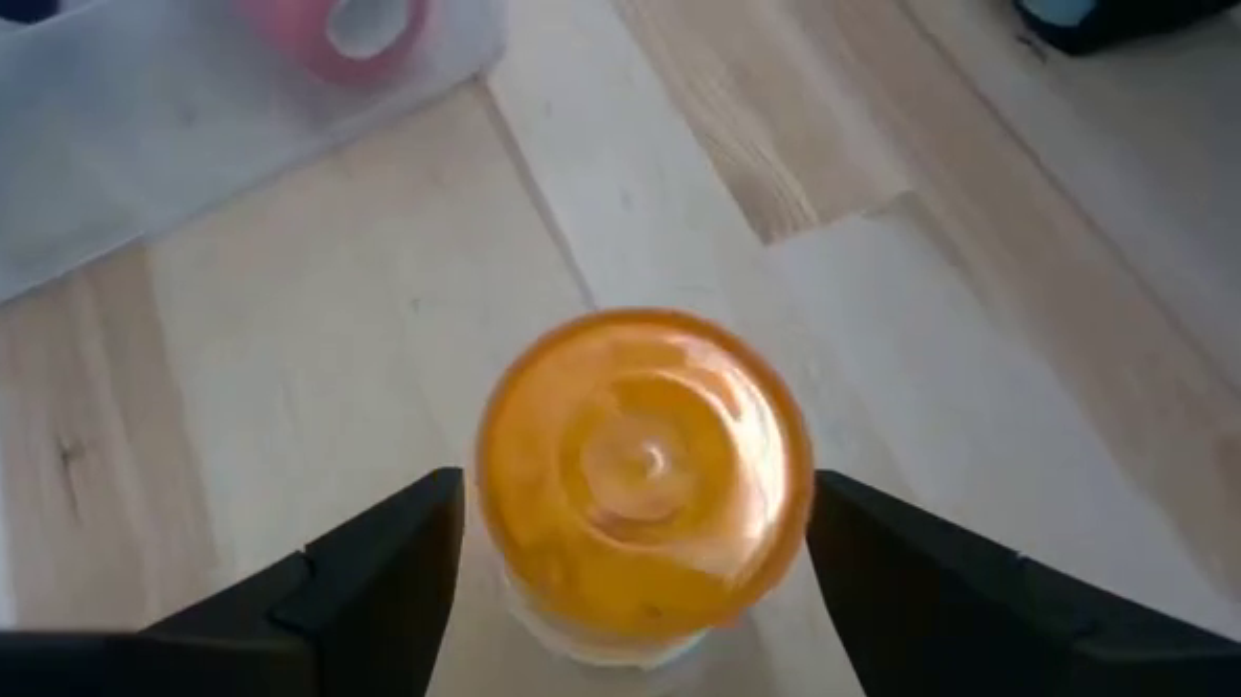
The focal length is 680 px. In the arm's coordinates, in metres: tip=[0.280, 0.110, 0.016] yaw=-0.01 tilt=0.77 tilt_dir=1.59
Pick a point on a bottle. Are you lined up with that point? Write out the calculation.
Bottle: pixel (639, 492)
Where the gripper would land if lowered vertically: (639, 495)
Gap right in the picture ≈ -0.001 m
Gap up in the picture ≈ -0.003 m
Picture right, in the arm's axes = (cos(yaw), sin(yaw)) = (cos(-0.01), sin(-0.01)) = (1.000, -0.010)
Picture up, in the arm's axes = (-sin(yaw), cos(yaw)) = (0.010, 1.000)
Move = gap right × picture right + gap up × picture up = -0.001 × (1.000, -0.010) + (-0.003) × (0.010, 1.000) = (-0.001, -0.003) m
Goal = tip + move = (0.280, 0.110) + (-0.001, -0.003) = (0.279, 0.107) m
Length of the move = √((-0.001)² + (-0.003)²) = 0.003 m
Lined up (within 0.02 m)? 0.003 < 0.02, so yes
